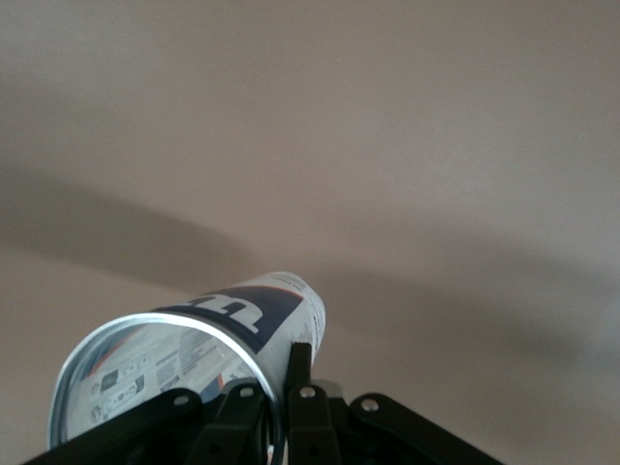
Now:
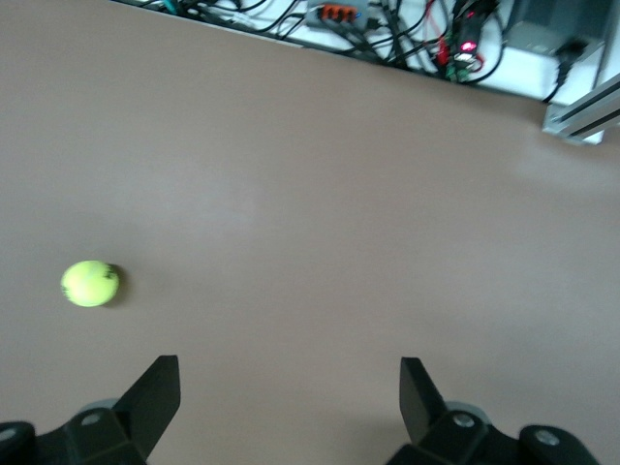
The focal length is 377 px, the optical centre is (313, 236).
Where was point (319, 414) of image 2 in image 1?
[82, 230]
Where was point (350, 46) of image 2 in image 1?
out of view
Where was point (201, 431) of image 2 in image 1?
out of view
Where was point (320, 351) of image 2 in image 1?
[76, 140]
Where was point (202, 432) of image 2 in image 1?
out of view
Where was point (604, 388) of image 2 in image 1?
[445, 207]
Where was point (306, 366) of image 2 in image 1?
[56, 162]
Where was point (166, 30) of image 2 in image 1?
out of view
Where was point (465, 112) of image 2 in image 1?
out of view
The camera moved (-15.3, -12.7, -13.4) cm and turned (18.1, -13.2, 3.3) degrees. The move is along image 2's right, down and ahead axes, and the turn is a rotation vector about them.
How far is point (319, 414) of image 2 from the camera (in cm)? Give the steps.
In image 1: (82, 230)
Lens distortion: small
With the camera's turn undone = (82, 230) rotated by (-18.1, 13.2, -3.3) degrees = (184, 358)
Shift in x = 184 − 319 = -135 px
Pixels from centre = 184 − 313 = -129 px
Depth = (focal length × move right − pixels from centre × move ahead) ÷ shift = (377 × (-15.3) − (-129) × (-13.4)) ÷ (-135) = (-5768.1 − 1728.6) ÷ (-135) = -7496.7 ÷ (-135) = 55.5 cm
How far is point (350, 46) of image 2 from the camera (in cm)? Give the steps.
In image 1: out of view, so can't triangulate
Depth by eye ≈ 57.3 cm
